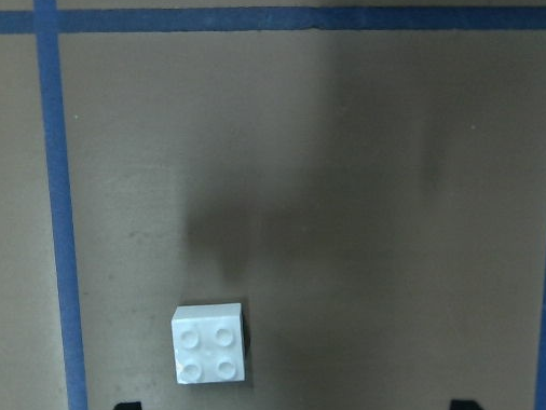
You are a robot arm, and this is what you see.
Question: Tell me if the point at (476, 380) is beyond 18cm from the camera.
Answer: Yes.

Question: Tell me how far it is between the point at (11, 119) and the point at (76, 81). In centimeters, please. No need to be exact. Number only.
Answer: 3

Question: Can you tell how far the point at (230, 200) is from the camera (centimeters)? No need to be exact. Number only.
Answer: 23

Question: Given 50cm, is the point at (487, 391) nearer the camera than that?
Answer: Yes.

